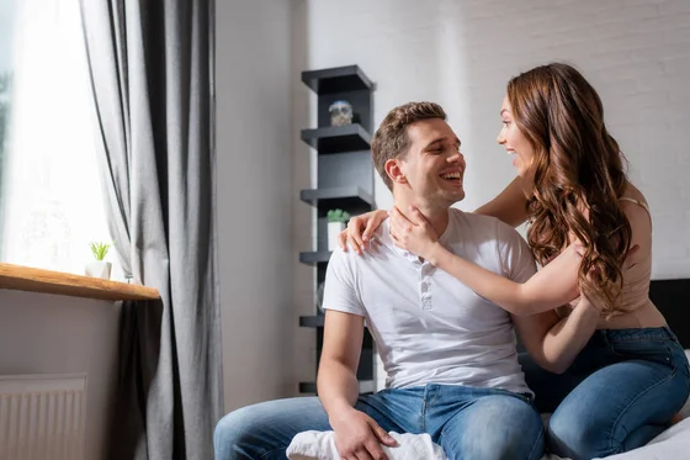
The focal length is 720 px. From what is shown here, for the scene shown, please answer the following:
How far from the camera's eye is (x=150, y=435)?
7.20ft

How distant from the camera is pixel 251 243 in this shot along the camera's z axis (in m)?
3.25

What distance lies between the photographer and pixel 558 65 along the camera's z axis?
1.65 metres

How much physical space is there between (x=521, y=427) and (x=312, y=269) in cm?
236

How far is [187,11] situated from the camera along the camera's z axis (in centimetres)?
259

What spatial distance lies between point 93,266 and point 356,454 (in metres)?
1.18

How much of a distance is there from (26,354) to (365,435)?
3.65 feet

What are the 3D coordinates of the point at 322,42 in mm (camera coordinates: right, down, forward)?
(-118, -970, 3741)

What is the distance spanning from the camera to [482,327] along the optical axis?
157cm

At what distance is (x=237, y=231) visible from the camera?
123 inches

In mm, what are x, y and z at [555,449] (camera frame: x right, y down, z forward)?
(410, 428, 1415)

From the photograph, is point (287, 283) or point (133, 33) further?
point (287, 283)

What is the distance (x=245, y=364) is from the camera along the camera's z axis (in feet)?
10.3

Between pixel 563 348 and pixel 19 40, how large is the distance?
182 cm

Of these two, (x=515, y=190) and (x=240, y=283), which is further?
(x=240, y=283)

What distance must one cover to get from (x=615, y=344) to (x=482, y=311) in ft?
0.99

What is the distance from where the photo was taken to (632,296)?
5.19 feet

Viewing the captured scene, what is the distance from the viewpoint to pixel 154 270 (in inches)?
91.5

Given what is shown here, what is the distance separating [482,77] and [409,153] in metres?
1.79

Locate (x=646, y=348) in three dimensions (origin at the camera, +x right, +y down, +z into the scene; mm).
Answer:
(645, 253, 1555)

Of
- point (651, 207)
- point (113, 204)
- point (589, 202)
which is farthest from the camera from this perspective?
point (651, 207)

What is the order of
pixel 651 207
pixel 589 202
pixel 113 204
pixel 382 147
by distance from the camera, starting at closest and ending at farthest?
pixel 589 202
pixel 382 147
pixel 113 204
pixel 651 207

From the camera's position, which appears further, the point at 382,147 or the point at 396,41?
the point at 396,41
